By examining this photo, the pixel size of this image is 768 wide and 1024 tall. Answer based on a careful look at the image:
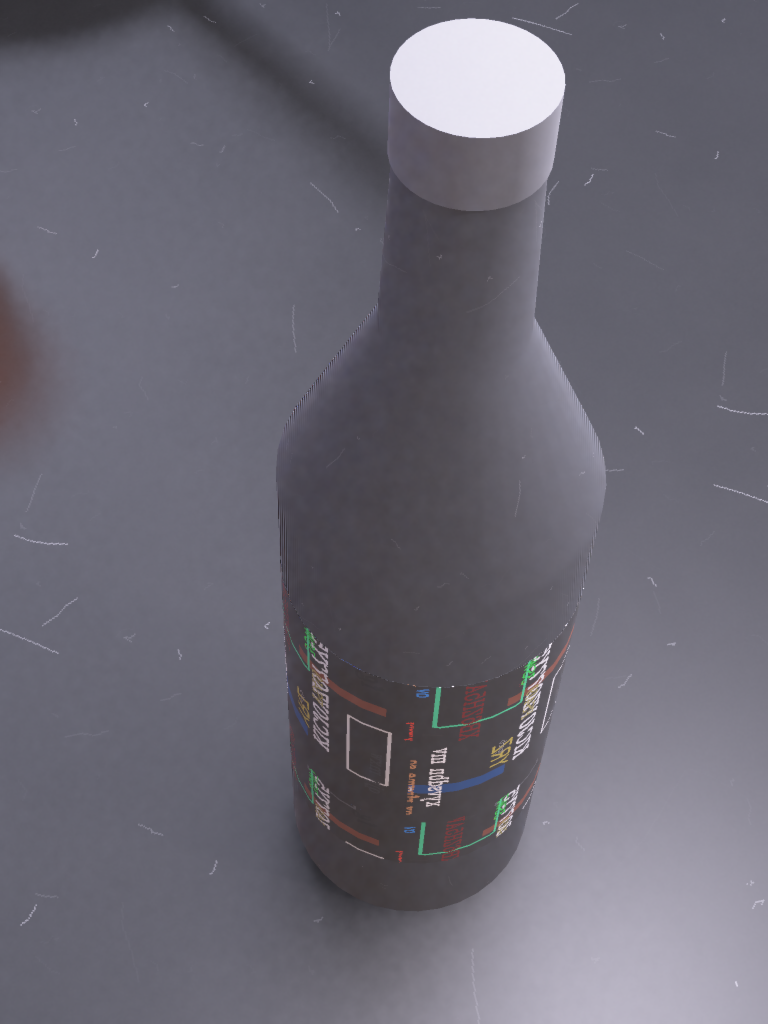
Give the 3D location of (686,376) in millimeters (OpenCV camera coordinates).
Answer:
(118, -53, 626)

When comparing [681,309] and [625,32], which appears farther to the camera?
[625,32]

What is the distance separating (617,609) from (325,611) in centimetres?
21.8

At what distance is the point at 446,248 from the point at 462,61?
3.3 cm

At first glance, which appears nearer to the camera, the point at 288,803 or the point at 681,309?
the point at 288,803

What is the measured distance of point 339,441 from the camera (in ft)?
1.119

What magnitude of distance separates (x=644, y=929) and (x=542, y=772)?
0.060m

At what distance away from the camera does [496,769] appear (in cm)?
42.9

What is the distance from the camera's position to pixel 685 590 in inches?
22.52

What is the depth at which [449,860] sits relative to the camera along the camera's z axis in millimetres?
472

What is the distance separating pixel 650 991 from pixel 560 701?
10.1 centimetres

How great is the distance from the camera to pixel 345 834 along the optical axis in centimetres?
46.9

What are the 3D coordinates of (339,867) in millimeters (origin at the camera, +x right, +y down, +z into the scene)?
(-14, 109, 494)

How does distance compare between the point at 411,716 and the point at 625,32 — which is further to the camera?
the point at 625,32

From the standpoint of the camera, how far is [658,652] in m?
0.558

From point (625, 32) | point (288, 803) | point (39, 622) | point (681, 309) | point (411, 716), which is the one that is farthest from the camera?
point (625, 32)

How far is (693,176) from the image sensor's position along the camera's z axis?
68.7 centimetres

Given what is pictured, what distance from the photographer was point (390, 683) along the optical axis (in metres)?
0.381

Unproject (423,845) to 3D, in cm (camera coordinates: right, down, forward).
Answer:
(1.1, 9.5, 46.0)

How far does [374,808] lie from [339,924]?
7.5 centimetres

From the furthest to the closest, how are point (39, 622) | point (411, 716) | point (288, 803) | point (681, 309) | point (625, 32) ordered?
point (625, 32) > point (681, 309) > point (39, 622) > point (288, 803) > point (411, 716)

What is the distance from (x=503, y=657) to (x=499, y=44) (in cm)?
14.9

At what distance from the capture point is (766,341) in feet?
2.091
